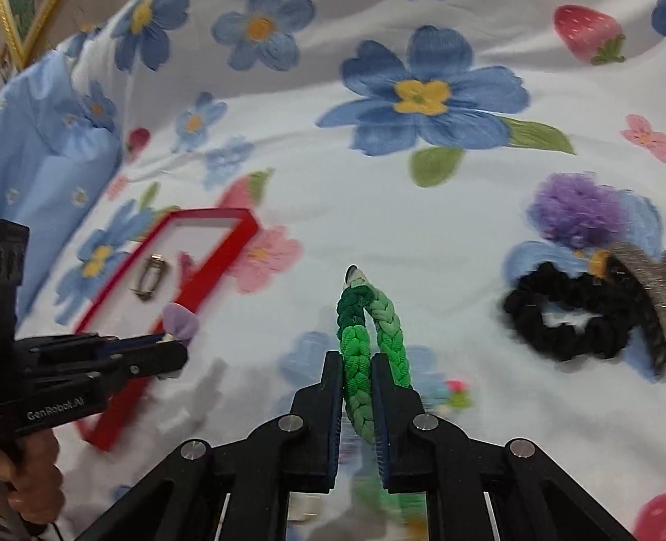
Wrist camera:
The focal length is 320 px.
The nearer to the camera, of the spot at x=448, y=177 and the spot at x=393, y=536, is the spot at x=393, y=536.
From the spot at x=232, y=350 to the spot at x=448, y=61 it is 45.4 cm.
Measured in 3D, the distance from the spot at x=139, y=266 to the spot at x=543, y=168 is 51.4 cm.
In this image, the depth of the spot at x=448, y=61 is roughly 36.3 cm.
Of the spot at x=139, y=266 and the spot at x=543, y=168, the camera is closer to the spot at x=543, y=168.
